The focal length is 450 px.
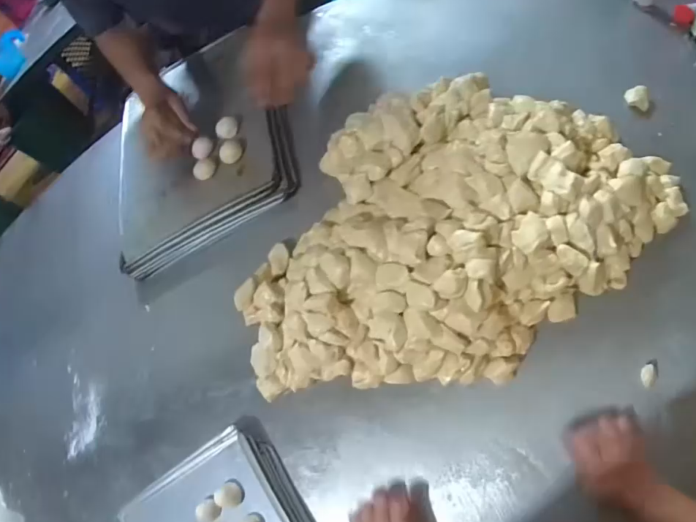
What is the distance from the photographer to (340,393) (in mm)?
594

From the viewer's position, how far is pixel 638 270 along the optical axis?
52.0 cm

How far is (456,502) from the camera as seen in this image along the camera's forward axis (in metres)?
0.500

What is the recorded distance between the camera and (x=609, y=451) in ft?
1.368

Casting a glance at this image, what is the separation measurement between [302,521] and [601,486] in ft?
1.301

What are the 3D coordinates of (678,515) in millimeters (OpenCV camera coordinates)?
(348, 277, 332)

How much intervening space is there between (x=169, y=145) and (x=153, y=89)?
0.157 m

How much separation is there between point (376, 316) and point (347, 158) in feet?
0.813

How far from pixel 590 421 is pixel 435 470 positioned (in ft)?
0.689

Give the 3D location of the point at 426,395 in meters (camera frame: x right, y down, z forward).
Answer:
(0.099, 0.174, 0.561)

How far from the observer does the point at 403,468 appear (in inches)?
21.30

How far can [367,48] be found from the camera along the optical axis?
2.561 ft

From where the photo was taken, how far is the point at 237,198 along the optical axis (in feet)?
2.303

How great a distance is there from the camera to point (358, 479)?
554mm

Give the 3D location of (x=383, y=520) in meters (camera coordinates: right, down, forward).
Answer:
(0.029, 0.310, 0.479)

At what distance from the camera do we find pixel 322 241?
61.8 cm
